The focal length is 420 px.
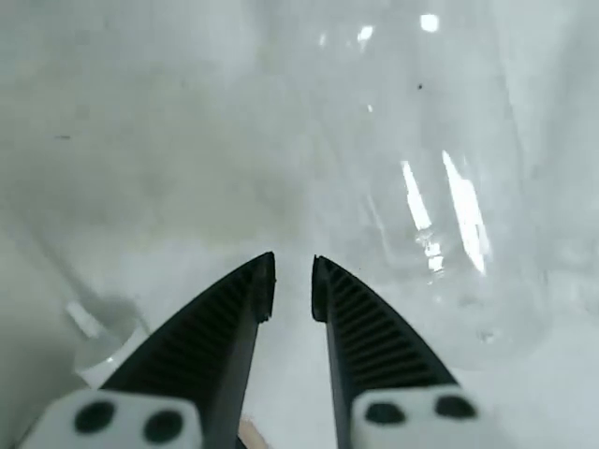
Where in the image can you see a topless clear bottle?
[441, 187]

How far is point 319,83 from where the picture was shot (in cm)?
12.1

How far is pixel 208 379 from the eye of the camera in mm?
87

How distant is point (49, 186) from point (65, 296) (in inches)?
1.50

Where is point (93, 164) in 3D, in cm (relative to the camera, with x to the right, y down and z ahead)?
(-6.4, -1.8, 12.8)

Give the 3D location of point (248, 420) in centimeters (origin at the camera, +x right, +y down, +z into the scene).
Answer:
(-2.2, 7.5, 16.2)

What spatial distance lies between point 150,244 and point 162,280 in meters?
0.01

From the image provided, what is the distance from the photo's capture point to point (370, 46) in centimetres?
11.8

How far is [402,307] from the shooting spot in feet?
0.48

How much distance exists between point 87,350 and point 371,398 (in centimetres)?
11.3

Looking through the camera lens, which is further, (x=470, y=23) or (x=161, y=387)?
(x=470, y=23)

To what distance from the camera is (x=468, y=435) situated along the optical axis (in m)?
0.07

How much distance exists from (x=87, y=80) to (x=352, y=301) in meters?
0.10

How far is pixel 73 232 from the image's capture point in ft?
0.44

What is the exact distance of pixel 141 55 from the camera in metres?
0.12

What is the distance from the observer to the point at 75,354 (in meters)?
0.15

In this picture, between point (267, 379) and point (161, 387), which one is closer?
point (161, 387)

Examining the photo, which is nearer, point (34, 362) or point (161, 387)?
point (161, 387)
